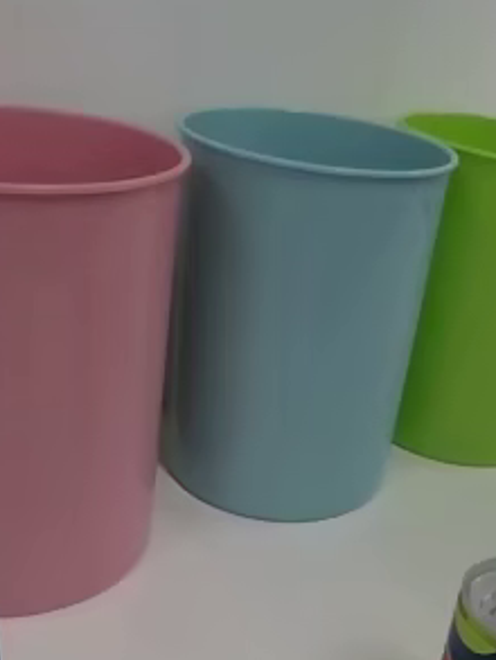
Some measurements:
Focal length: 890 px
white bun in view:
N.
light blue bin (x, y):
<294, 305>
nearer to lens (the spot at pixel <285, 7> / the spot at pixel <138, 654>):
spot at pixel <138, 654>
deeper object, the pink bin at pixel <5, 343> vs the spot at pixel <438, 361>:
spot at pixel <438, 361>
